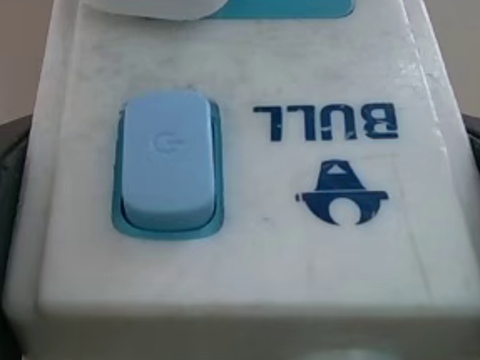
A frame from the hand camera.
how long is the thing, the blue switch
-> 0.019 meters.
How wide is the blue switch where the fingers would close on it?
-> 0.012 meters.
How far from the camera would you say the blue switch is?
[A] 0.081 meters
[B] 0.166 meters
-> A
